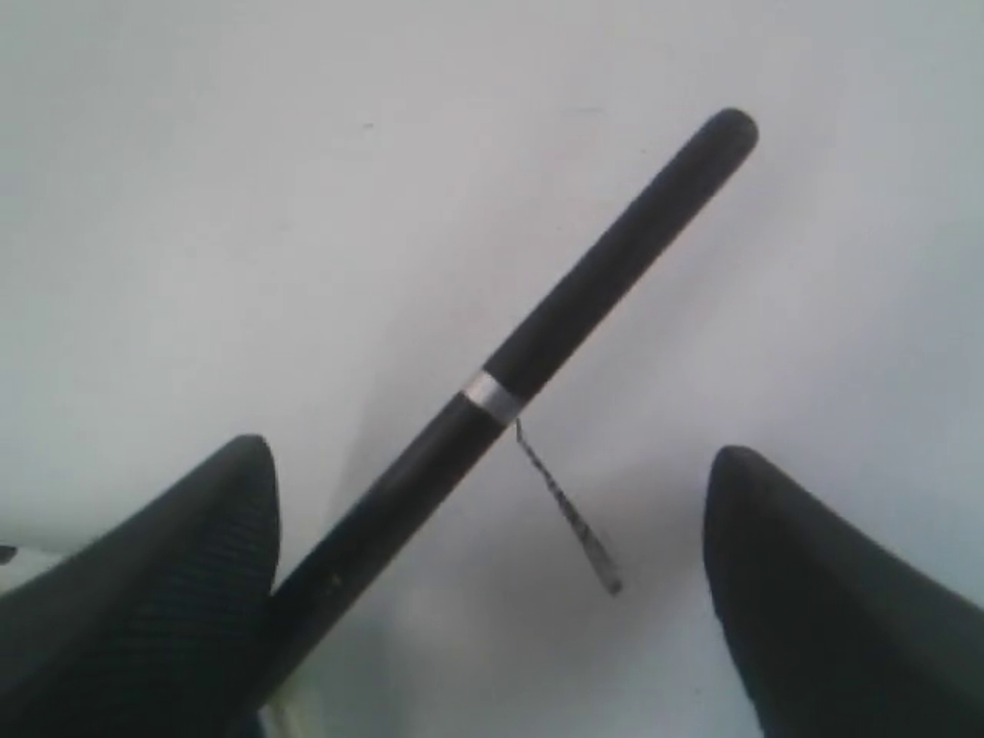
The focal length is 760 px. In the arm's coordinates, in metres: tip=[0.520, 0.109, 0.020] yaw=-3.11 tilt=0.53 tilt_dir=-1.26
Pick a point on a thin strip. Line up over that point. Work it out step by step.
Thin strip: at (568, 515)
Spot straight below the gripper: (506, 521)
Offset right in the image ≈ 0.012 m
Offset up in the image ≈ 0.002 m
Image right, in the arm's axes = (cos(yaw), sin(yaw)) = (cos(-3.11), sin(-3.11)) = (-1.000, -0.032)
Image up, in the arm's axes = (-sin(yaw), cos(yaw)) = (0.032, -1.000)
Move = offset right * image right + offset up * image up = 0.012 * (-1.000, -0.032) + 0.002 * (0.032, -1.000) = (-0.012, -0.002) m
Target = tip + move = (0.520, 0.109) + (-0.012, -0.002) = (0.508, 0.107) m
Distance to move = sqrt((-0.012)^2 + (-0.002)^2) = 0.012 m
Lined up before moving (within 0.02 m)? 0.012 < 0.02, so yes
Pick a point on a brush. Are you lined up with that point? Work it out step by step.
Brush: at (509, 378)
Spot straight below the gripper: (506, 521)
Offset right in the image ≈ 0.005 m
Offset up in the image ≈ 0.024 m
Image right, in the arm's axes = (cos(yaw), sin(yaw)) = (cos(-3.11), sin(-3.11)) = (-1.000, -0.032)
Image up, in the arm's axes = (-sin(yaw), cos(yaw)) = (0.032, -1.000)
Move = offset right * image right + offset up * image up = 0.005 * (-1.000, -0.032) + 0.024 * (0.032, -1.000) = (-0.004, -0.024) m
Target = tip + move = (0.520, 0.109) + (-0.004, -0.024) = (0.516, 0.085) m
Distance to move = sqrt((-0.004)^2 + (-0.024)^2) = 0.024 m
Lined up (within 0.02 m)? 0.024 >= 0.02, so no
